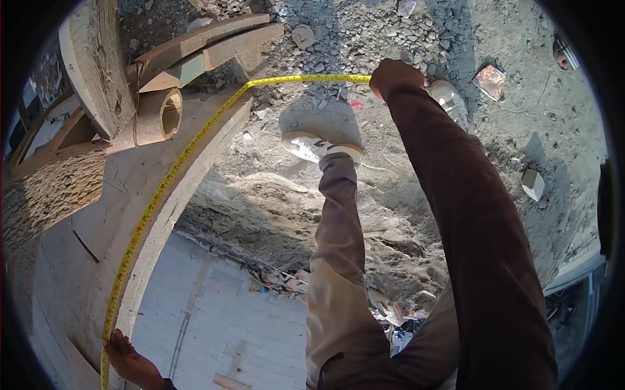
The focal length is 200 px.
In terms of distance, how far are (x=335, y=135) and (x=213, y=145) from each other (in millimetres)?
400

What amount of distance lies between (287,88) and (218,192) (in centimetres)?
81.4

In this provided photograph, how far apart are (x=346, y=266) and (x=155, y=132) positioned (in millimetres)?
441

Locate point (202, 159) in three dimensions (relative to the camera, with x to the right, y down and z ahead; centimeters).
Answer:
(-27.6, -13.2, 46.3)

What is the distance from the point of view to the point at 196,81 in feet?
1.720

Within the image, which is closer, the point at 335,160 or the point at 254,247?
the point at 335,160

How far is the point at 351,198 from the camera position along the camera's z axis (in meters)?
0.562

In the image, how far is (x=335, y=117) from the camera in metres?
0.610

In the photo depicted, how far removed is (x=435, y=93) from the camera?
1.264 feet

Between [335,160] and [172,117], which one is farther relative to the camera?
[335,160]

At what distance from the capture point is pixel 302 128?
0.658 m

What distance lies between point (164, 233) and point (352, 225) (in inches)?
18.62

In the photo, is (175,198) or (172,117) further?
(175,198)

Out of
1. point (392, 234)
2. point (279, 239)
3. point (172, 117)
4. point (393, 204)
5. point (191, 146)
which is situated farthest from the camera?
point (279, 239)

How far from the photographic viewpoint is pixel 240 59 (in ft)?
1.603

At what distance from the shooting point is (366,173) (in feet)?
2.355

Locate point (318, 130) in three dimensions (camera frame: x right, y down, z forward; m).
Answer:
(0.036, -0.273, 0.656)

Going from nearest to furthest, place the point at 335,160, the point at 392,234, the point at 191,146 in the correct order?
the point at 191,146 → the point at 335,160 → the point at 392,234

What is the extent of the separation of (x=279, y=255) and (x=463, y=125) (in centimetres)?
169.1

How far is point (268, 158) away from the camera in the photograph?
31.97 inches

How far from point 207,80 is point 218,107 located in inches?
5.99

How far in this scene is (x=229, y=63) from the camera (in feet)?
1.658

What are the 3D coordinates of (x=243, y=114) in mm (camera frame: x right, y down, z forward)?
(-212, -316, 589)
